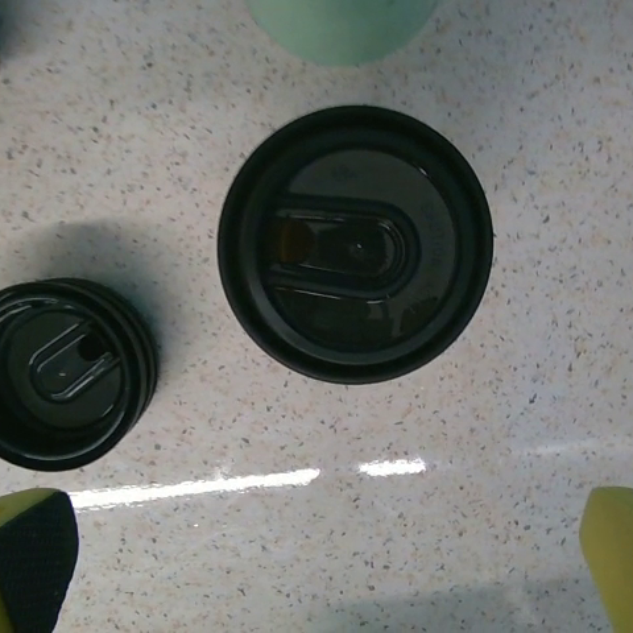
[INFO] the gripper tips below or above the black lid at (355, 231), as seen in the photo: below
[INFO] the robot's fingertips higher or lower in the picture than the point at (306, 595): higher
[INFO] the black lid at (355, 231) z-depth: 0.156 m
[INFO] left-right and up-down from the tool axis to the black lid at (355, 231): right by 0.010 m / up by 0.028 m
